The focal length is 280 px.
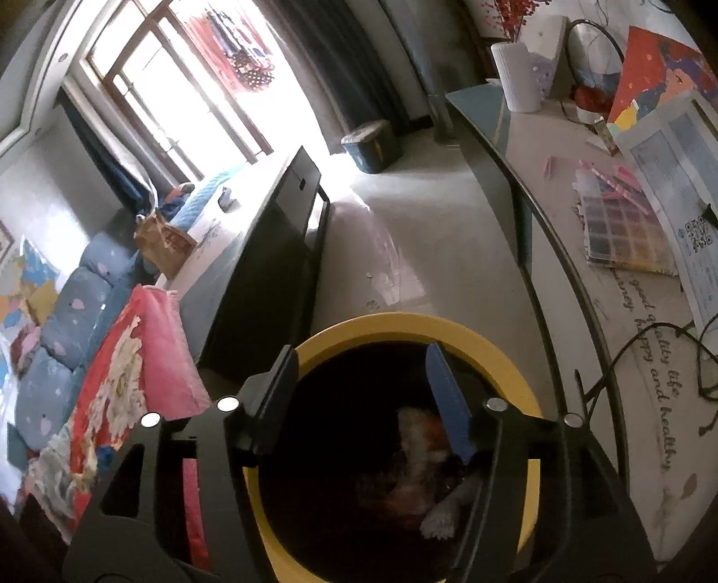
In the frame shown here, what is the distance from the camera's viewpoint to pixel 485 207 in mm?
997

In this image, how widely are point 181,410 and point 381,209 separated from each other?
120.8 centimetres

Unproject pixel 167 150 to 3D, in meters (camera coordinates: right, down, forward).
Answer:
(-1.898, -1.338, 2.002)

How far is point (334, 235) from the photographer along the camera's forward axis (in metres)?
1.348

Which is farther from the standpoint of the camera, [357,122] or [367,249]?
[357,122]

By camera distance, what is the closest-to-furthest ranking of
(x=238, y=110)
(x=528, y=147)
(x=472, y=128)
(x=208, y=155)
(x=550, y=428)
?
(x=550, y=428), (x=528, y=147), (x=472, y=128), (x=238, y=110), (x=208, y=155)

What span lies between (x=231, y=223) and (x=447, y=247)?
2.620ft

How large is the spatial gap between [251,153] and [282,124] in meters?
0.437

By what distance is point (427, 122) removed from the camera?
5.295 ft

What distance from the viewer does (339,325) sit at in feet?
0.876

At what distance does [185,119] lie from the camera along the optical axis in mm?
1826

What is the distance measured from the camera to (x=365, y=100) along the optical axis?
1453 mm

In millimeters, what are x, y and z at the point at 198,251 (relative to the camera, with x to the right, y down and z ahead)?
(-625, -132, 940)

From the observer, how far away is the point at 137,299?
512 mm

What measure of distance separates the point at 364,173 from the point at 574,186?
1.463 meters

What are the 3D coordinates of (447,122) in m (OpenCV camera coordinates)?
(0.505, -0.937, 1.335)

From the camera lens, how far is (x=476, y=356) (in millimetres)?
189

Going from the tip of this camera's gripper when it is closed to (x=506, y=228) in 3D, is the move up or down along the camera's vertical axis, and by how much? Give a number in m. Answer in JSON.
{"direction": "up", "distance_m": 0.199}

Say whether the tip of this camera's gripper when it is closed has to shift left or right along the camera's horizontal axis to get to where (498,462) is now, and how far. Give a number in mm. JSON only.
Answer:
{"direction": "right", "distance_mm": 33}

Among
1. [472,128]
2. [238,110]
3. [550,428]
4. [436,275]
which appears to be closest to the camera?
[550,428]

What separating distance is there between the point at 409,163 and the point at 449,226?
652mm

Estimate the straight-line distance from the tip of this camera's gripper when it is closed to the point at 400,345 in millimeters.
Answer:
123

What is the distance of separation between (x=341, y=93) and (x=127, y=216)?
8.417 ft

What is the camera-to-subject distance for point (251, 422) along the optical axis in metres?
0.071

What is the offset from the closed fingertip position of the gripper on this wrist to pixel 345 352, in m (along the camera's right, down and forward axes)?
(-0.015, 0.029, 0.135)

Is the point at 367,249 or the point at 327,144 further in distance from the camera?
the point at 327,144

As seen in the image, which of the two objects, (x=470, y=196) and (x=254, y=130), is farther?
(x=254, y=130)
